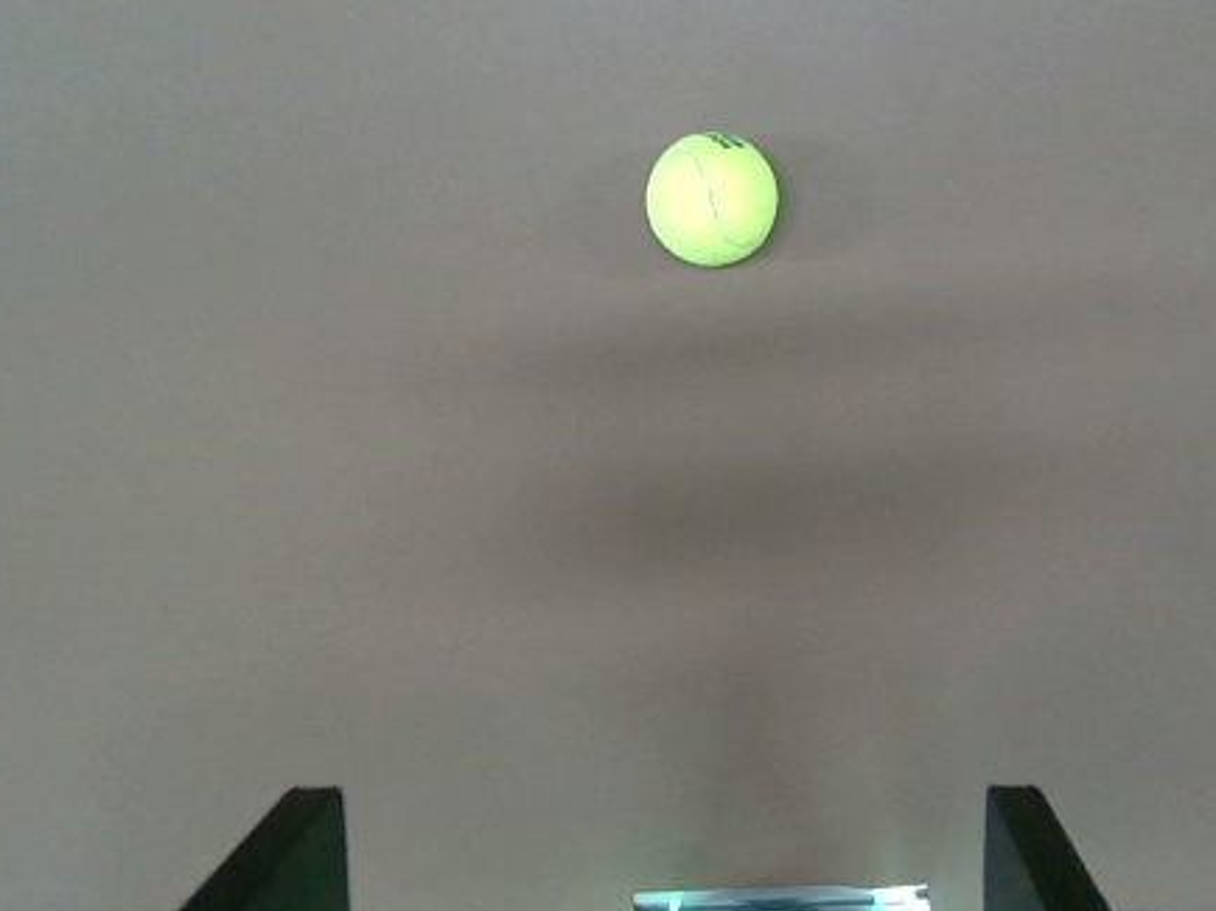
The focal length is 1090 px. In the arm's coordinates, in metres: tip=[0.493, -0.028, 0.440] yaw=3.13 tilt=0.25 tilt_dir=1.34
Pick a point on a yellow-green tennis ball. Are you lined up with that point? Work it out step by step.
Yellow-green tennis ball: at (713, 186)
Where the gripper would land: (760, 250)
Offset right in the image ~ -0.021 m
Offset up in the image ~ 0.036 m
Image right, in the arm's axes = (cos(yaw), sin(yaw)) = (cos(3.13), sin(3.13)) = (-1.000, 0.012)
Image up, in the arm's axes = (-sin(yaw), cos(yaw)) = (-0.012, -1.000)
Move = offset right * image right + offset up * image up = -0.021 * (-1.000, 0.012) + 0.036 * (-0.012, -1.000) = (0.021, -0.036) m
Target = tip + move = (0.493, -0.028) + (0.021, -0.036) = (0.514, -0.064) m
Length of the move = sqrt(0.021**2 + (-0.036)**2) = 0.042 m
Lined up (within 0.02 m)? 0.042 >= 0.02, so no
